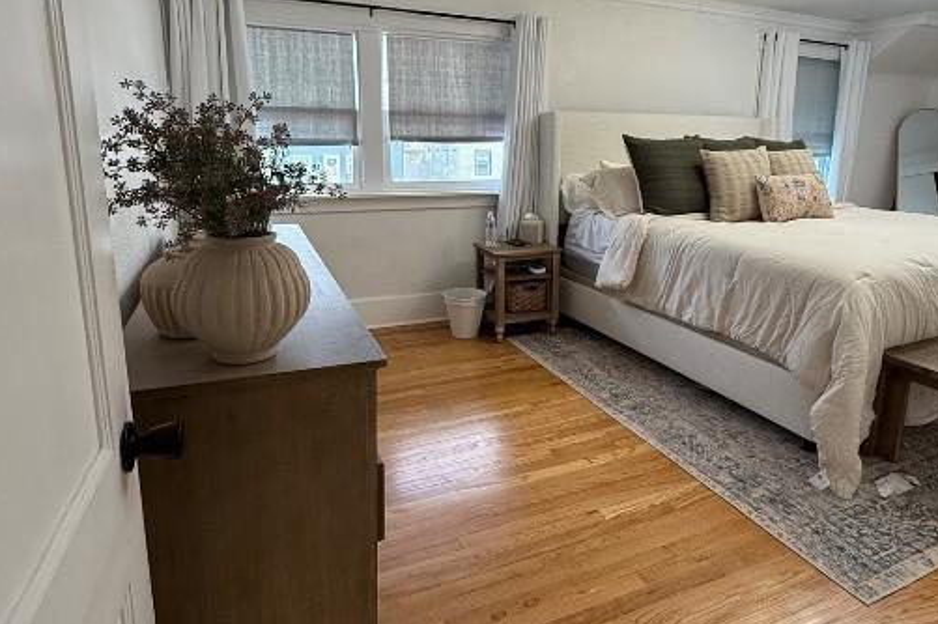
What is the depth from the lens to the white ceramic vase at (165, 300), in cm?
113.5
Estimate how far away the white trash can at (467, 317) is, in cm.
357.6
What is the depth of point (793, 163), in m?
3.56
